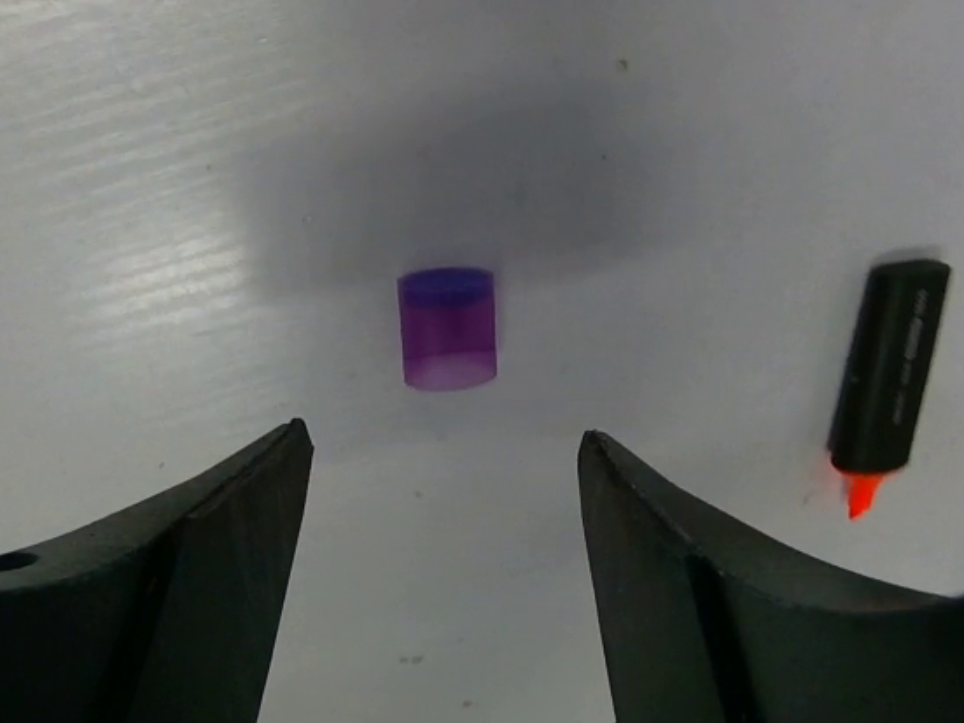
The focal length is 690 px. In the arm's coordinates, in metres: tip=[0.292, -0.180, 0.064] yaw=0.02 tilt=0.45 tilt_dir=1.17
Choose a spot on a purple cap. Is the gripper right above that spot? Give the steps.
Purple cap: pixel (447, 305)
Going straight down, the gripper lands at: (420, 358)
Offset right in the picture ~ 0.007 m
Offset up in the picture ~ 0.015 m
Picture right, in the arm's axes = (cos(yaw), sin(yaw)) = (cos(0.02), sin(0.02)) = (1.000, 0.020)
Picture up, in the arm's axes = (-sin(yaw), cos(yaw)) = (-0.020, 1.000)
Move = offset right * picture right + offset up * picture up = 0.007 * (1.000, 0.020) + 0.015 * (-0.020, 1.000) = (0.007, 0.015) m
Target = tip + move = (0.292, -0.180) + (0.007, 0.015) = (0.299, -0.165) m
Length of the move = sqrt(0.007**2 + 0.015**2) = 0.017 m
Lined up (within 0.02 m)? 0.017 < 0.02, so yes
